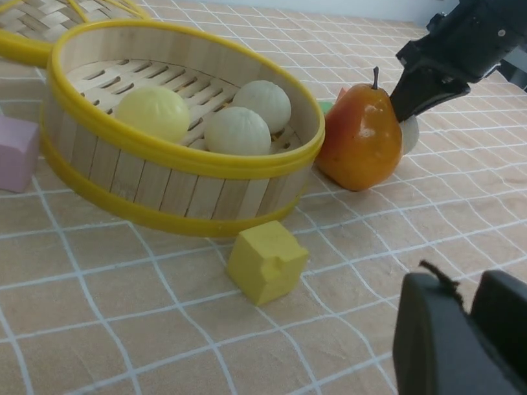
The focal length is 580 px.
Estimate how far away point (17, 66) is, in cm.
52.6
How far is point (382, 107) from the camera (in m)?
0.49
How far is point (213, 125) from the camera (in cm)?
43.7
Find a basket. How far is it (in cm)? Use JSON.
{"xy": [191, 191], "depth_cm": 38.5}
